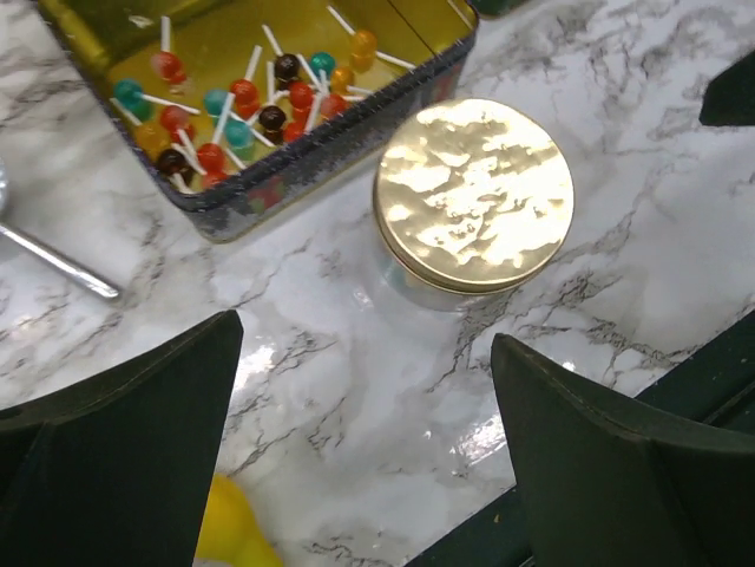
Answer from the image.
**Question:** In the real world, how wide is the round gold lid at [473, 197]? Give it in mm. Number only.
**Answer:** 80

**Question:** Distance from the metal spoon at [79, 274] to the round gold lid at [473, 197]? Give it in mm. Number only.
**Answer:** 181

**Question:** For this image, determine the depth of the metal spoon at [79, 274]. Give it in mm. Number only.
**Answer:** 212

